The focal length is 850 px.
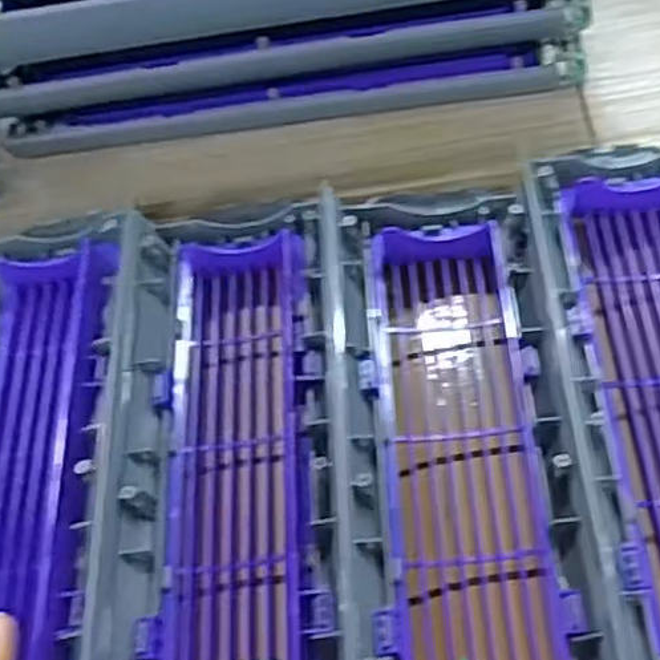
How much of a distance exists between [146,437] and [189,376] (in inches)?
1.29

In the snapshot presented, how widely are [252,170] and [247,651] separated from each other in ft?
0.882

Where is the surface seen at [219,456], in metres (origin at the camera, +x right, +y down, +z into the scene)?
(-0.041, 0.050, 0.337)

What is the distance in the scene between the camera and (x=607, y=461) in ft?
0.927

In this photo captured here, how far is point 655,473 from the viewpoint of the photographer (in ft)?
0.922

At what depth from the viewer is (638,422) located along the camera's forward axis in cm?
29.3

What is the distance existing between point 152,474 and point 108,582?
46mm

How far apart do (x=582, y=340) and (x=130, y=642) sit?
0.631 ft

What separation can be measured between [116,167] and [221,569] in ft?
0.852

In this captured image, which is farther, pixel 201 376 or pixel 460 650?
pixel 201 376

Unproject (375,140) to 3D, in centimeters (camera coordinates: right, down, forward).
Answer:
(2.7, -10.1, 47.5)

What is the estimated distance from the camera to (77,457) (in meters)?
0.329

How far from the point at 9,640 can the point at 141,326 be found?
0.438ft

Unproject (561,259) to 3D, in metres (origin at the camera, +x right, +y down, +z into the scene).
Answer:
(0.093, -0.028, 0.336)

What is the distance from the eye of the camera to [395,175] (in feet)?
1.411

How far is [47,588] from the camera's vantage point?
30.4cm

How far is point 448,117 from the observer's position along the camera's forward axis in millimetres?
475

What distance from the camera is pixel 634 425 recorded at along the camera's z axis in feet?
0.960

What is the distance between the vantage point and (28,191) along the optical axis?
0.488 metres
